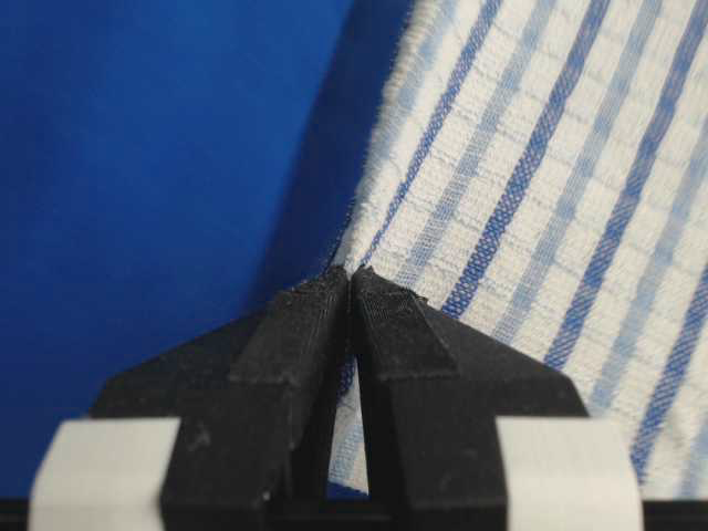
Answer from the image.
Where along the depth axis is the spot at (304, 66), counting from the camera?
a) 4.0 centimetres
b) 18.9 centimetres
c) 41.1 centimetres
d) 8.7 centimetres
b) 18.9 centimetres
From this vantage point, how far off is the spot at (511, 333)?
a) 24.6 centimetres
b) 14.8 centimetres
b) 14.8 centimetres
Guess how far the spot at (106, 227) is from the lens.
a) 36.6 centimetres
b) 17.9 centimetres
b) 17.9 centimetres
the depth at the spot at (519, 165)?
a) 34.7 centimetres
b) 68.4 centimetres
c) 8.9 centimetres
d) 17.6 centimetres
d) 17.6 centimetres
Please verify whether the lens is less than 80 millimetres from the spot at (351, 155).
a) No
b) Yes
a) No
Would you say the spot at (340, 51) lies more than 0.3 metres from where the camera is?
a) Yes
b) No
b) No
